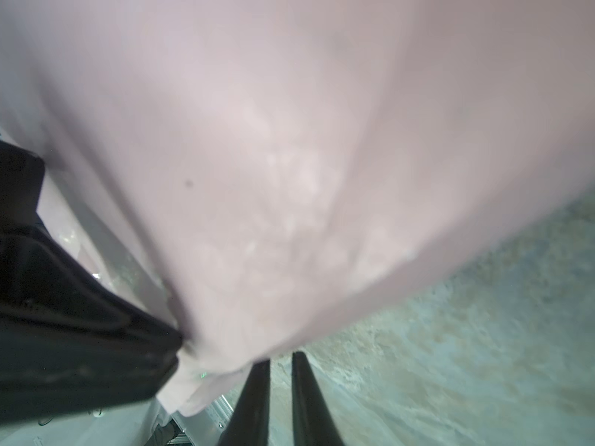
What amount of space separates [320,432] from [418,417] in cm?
10.3

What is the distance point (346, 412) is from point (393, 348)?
79 millimetres

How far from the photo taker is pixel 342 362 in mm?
152

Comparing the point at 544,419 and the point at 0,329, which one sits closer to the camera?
the point at 0,329

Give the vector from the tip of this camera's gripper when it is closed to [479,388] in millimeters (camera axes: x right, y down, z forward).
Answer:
(80, 12, 12)

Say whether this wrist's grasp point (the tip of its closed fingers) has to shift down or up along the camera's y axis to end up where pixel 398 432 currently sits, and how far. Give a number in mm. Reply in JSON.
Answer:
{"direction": "down", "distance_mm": 62}

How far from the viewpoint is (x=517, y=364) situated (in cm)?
9.4

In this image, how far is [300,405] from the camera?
68mm

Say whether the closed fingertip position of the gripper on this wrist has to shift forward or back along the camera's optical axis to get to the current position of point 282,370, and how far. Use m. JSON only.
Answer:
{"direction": "forward", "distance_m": 0.109}

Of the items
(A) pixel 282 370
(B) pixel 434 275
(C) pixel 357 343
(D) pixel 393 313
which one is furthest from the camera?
(A) pixel 282 370

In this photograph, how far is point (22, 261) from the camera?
7.4 cm

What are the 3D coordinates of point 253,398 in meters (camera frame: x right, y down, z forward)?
(-0.012, 0.046, 0.069)

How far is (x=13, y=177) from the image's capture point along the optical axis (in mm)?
83

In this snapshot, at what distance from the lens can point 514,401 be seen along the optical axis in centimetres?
10.0

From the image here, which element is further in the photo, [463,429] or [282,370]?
[282,370]

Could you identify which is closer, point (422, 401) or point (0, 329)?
point (0, 329)

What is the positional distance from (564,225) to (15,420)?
0.130 metres

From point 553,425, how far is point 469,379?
0.025m

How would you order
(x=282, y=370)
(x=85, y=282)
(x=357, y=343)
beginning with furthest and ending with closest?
(x=282, y=370) → (x=357, y=343) → (x=85, y=282)

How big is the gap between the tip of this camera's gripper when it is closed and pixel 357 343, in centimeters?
6.0

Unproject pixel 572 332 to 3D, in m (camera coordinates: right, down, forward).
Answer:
(0.082, 0.031, 0.081)

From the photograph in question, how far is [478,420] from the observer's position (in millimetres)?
112

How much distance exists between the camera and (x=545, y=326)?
8.4cm

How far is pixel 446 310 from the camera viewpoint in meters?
0.101

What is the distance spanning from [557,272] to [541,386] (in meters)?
0.043

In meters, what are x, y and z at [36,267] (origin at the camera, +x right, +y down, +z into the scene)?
(-0.082, 0.013, 0.073)
